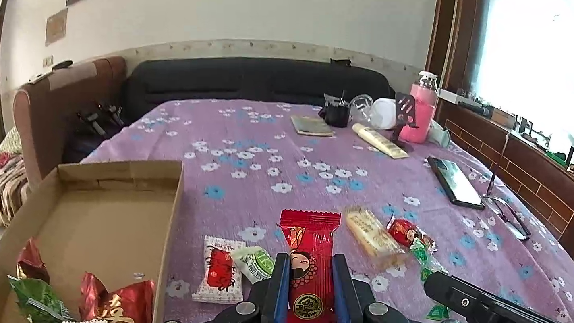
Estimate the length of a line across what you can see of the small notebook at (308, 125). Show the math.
True size ≈ 8.7 cm
Edges: (293, 124), (330, 128)
Apparent size = sqrt((330 - 293)^2 + (128 - 124)^2) = 37 px
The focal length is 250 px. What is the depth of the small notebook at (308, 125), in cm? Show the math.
Depth = focal length * true size / apparent size = 250 * 8.7 / 37 = 58.8 cm
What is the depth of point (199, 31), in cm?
132.2
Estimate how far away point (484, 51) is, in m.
1.15
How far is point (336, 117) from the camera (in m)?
0.58
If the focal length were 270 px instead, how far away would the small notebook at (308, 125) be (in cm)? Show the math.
Depth = focal length * true size / apparent size = 270 * 8.7 / 37 = 63.5 cm
